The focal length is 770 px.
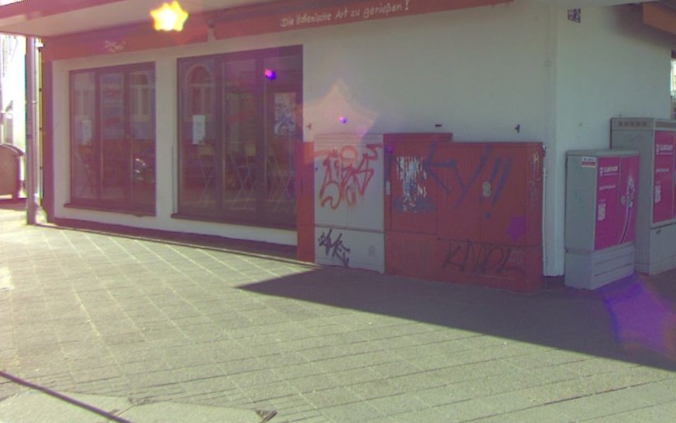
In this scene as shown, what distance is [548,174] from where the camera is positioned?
7.76 meters

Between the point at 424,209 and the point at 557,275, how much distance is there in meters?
1.60

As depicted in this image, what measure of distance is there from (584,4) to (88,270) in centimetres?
632

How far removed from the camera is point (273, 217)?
10784 mm

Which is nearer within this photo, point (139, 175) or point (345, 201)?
point (345, 201)

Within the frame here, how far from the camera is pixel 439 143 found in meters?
8.24

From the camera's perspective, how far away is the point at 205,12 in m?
11.0

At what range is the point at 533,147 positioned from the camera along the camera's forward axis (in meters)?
7.52

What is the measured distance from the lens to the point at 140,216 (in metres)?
12.9

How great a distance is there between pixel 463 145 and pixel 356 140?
156cm

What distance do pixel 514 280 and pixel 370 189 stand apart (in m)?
2.10

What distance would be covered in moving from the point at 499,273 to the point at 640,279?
4.94ft

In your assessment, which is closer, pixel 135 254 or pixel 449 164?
pixel 449 164

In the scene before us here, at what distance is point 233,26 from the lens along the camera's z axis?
10392 mm

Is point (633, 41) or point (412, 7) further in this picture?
point (633, 41)

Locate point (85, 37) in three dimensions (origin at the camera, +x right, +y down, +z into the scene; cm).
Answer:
(-411, -276, 1298)

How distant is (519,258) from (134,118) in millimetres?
7758

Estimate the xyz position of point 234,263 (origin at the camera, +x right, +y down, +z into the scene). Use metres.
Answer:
(-1.22, 0.59, 9.50)

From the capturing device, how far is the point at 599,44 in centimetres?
817

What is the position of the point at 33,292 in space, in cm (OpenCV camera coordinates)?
(-302, 76, 815)

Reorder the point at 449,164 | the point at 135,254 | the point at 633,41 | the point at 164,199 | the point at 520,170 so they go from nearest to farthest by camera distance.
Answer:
the point at 520,170
the point at 449,164
the point at 633,41
the point at 135,254
the point at 164,199

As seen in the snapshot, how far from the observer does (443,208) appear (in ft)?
27.1

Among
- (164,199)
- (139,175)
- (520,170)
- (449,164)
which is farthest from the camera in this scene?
(139,175)
